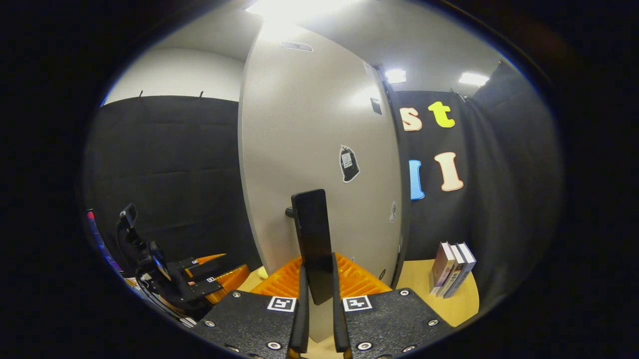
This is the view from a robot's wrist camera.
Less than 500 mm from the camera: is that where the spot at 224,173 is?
no
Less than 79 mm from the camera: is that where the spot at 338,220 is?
no
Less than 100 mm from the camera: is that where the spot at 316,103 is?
no
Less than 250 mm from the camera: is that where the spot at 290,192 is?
yes
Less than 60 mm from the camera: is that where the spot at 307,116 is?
no
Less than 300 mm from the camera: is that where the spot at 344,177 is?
yes
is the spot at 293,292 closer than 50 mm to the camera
no
